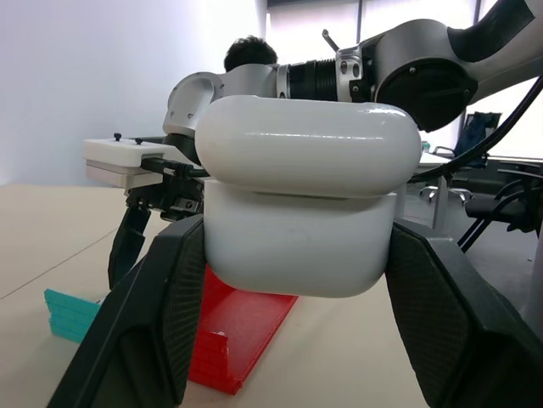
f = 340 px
Query: dist the surface at (176,106) to the case at (301,195)? Reply in plain English.
Result: From the surface at (176,106) to the case at (301,195) it is 0.231 metres.
Query: Please report the distance between the lens and the case at (301,195). Reply in plain English.
Result: The distance from the camera to the case at (301,195) is 0.084 metres.
Query: Depth ordering question: the surface at (176,106) in front of the surface at (161,291) relative to the camera?
Result: No
Query: How far does the surface at (488,71) sit from the surface at (321,89)? Reply in plain English.
Result: The 3D distance between the surface at (321,89) and the surface at (488,71) comes to 0.125 metres.
Query: Is the surface at (265,127) more remote from the camera than the surface at (321,89)?
Result: No
Query: Tell me: the surface at (364,82) or the surface at (198,281), which is nearer the camera? Reply in plain English.
Result: Of the surface at (364,82) and the surface at (198,281), nearest the camera position is the surface at (198,281).
